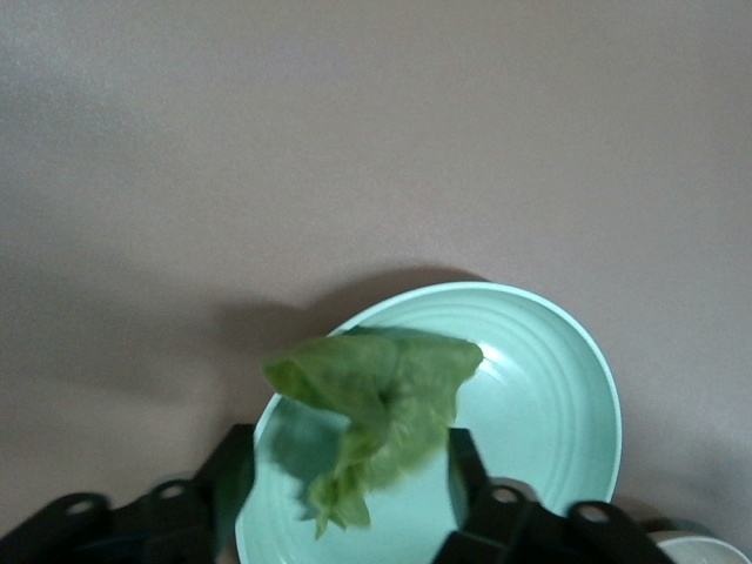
how far ahead of the gripper tips is the lettuce near (376, 400) along its axis
Use mm. Tell me briefly.
=> 9 mm more.
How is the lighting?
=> The lighting is dim and uneven, with soft shadows on the left.
How much reach is still needed along the approach axis to get level with the mint plate near (554, 400) in mm? Tell me briefly.
=> About 70 mm.
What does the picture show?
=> A leafy green piece that looks like lettuce is over a mint-green plate on a plain greyish surface, with two black gripper fingers at the bottom.
Is the mint plate near (554, 400) on the gripper's right or left side? Tell me briefly.
=> Should be right.
What would it take, sideways and vertically, for the arm to point at the lettuce near (376, 400) in mm? Tell me briefly.
=> Approximately 9 mm to the right and 19 mm up.
